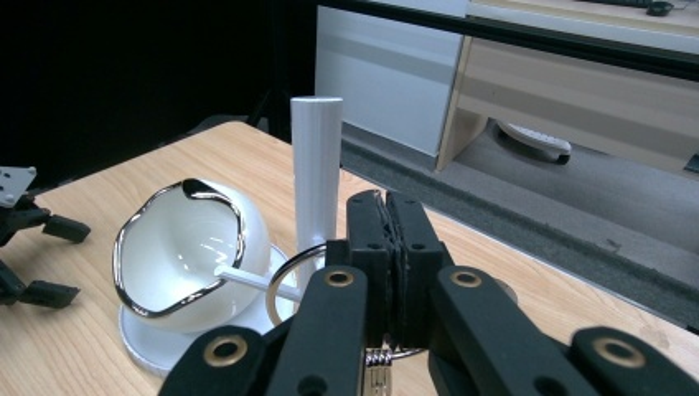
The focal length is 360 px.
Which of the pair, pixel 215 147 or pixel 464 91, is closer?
pixel 215 147

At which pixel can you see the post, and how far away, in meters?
(317, 165), 0.146 meters

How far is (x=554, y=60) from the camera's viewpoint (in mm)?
1209

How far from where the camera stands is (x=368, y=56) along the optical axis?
5.276 feet

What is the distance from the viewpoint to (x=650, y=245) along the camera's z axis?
4.428 ft

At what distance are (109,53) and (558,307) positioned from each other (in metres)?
1.374

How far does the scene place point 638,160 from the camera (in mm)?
1203

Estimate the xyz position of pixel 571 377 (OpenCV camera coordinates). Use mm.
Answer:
(30, 24, 48)

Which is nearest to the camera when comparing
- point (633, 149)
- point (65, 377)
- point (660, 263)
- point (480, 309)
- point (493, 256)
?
point (480, 309)

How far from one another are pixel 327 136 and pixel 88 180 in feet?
1.742

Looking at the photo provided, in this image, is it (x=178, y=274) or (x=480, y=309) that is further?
(x=178, y=274)

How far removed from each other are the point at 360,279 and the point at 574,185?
6.220ft

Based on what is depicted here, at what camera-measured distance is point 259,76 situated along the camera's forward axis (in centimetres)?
167.5

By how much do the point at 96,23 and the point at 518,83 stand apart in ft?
4.650

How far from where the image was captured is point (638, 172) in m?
1.785

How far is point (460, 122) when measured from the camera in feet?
5.441

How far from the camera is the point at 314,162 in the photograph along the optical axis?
14.6 centimetres

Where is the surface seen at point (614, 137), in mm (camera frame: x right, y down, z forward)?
(905, -204, 1212)

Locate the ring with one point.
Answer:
(286, 269)
